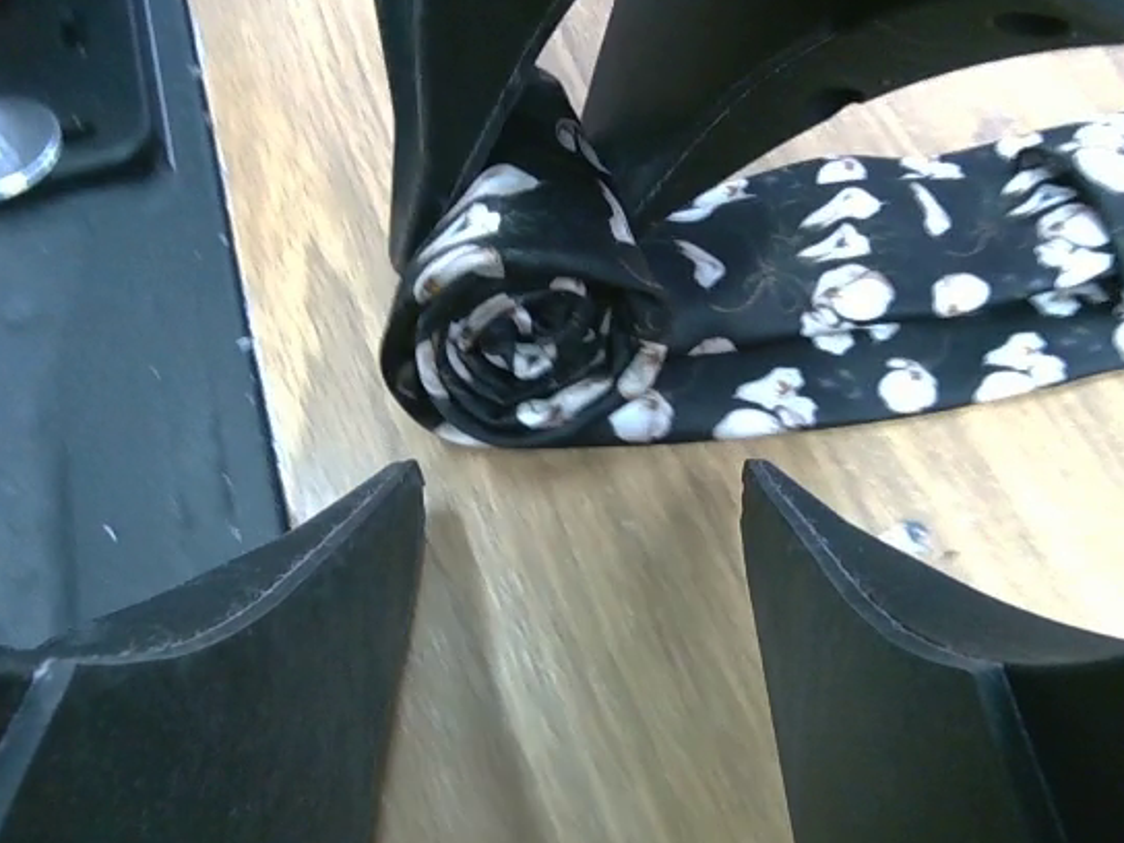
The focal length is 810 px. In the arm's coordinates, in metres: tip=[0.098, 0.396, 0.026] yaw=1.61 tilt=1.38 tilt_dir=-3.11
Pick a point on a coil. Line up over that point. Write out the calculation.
Coil: at (527, 346)
Going straight down, the gripper lands at: (576, 507)
Gap right in the image ≈ -0.010 m
Gap up in the image ≈ 0.018 m
Image right, in the arm's axes = (cos(yaw), sin(yaw)) = (cos(1.61), sin(1.61)) = (-0.039, 0.999)
Image up, in the arm's axes = (-sin(yaw), cos(yaw)) = (-0.999, -0.039)
Move = gap right × image right + gap up × image up = -0.010 × (-0.039, 0.999) + 0.018 × (-0.999, -0.039) = (-0.018, -0.011) m
Goal = tip + move = (0.098, 0.396) + (-0.018, -0.011) = (0.080, 0.385) m
Distance to move = √((-0.018)² + (-0.011)²) = 0.021 m
Lined up to begin with (within 0.02 m)? 0.021 ≥ 0.02, so no
